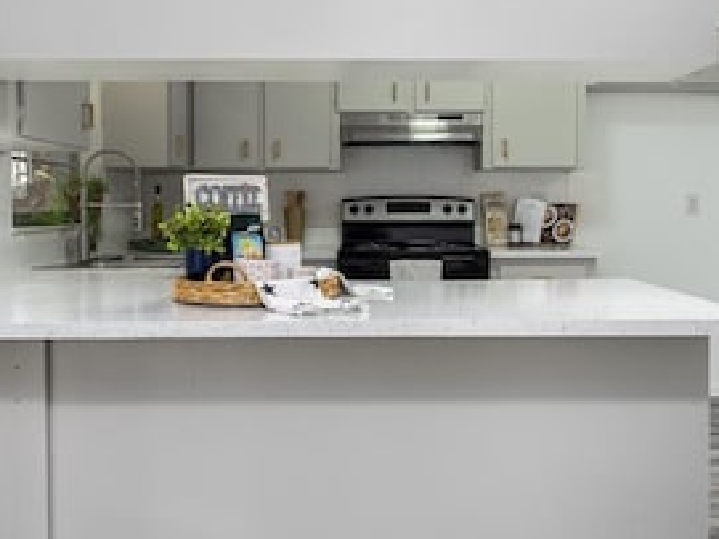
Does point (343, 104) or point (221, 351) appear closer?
point (221, 351)

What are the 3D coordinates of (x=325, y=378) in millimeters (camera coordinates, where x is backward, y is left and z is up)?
(-2363, 77, -257)

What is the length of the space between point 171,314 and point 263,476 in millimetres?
455

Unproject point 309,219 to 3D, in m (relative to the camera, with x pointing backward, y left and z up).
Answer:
(-5.46, 0.27, 0.29)

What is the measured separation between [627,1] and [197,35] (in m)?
1.10

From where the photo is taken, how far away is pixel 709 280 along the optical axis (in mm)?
5613

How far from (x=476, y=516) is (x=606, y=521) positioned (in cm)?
31

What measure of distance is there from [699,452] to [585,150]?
137 inches

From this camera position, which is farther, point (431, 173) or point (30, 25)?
point (431, 173)

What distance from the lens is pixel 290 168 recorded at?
518 cm

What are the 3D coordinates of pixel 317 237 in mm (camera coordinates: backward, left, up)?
(-5445, 226, 185)

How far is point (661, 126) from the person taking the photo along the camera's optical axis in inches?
218

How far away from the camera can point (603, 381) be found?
7.55 ft

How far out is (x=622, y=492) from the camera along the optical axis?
7.62 ft

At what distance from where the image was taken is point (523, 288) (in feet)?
9.65

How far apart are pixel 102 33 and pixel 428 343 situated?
44.5 inches

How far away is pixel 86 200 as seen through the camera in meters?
4.48

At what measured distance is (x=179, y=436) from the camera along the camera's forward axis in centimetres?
239

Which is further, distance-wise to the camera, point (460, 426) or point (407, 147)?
point (407, 147)

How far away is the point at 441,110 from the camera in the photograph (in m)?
5.08

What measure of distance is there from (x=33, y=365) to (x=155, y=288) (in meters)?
0.63
